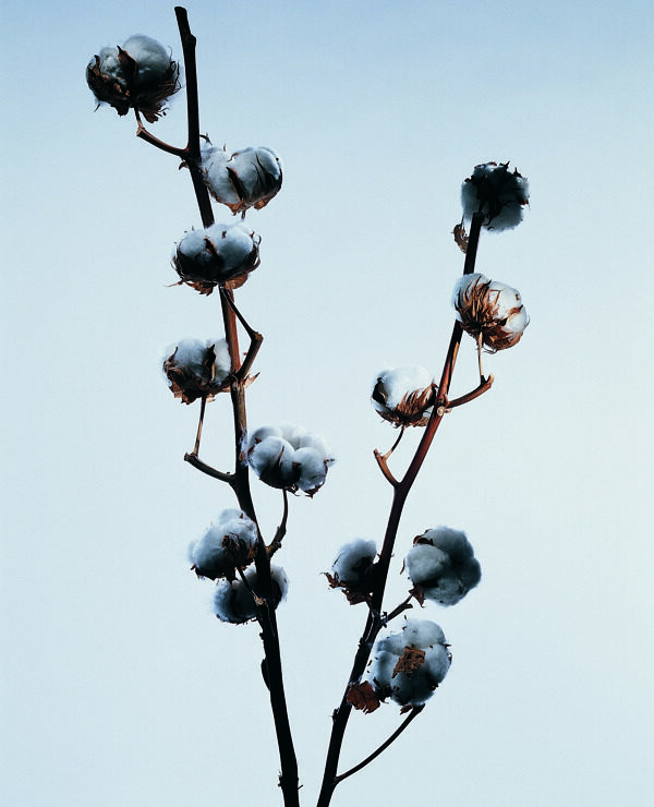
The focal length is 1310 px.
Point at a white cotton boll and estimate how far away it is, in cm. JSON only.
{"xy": [242, 177], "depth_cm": 87.5}
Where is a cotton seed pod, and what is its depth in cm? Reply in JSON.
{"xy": [134, 76], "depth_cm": 87.6}
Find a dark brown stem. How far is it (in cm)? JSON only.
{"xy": [383, 745], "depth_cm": 88.1}
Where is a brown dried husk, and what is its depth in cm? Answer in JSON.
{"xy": [128, 91], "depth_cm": 88.2}
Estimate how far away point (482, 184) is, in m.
0.894
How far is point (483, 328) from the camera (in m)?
0.879
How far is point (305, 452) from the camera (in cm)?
87.2
